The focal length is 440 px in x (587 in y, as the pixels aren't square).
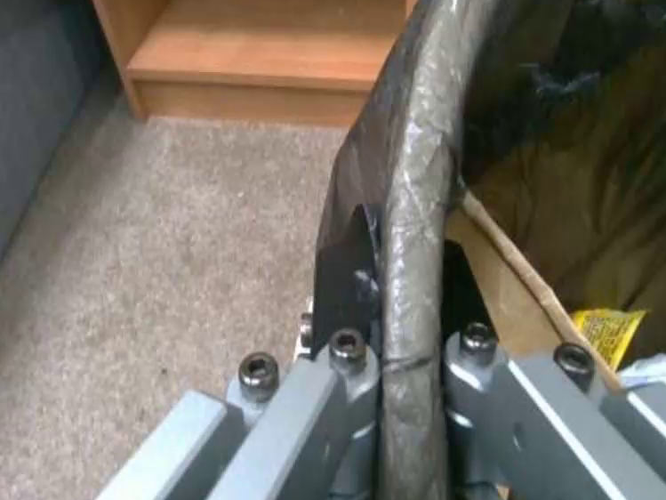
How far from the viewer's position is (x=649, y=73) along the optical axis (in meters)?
0.19

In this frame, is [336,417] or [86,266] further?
[86,266]

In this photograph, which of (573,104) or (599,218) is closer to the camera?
(573,104)

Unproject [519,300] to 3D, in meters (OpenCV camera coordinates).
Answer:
(0.069, 0.014, 0.158)

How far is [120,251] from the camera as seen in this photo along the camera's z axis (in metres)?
0.48

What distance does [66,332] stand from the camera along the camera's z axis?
0.43 m

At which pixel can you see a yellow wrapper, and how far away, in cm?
(608,329), 24.6 cm

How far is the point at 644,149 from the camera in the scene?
0.21 meters

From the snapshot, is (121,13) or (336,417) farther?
(121,13)

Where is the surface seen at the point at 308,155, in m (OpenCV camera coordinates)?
(-0.032, -0.091, 0.545)

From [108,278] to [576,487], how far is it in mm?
491

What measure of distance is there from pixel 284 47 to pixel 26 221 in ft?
1.18

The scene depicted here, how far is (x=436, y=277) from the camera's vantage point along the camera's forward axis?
0.09m

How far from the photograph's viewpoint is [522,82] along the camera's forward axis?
18.6 centimetres

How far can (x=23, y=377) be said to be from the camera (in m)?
0.41

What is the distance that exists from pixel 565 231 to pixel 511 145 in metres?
0.06

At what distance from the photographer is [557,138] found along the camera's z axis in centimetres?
21.1

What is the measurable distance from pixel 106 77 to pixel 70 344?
364 mm
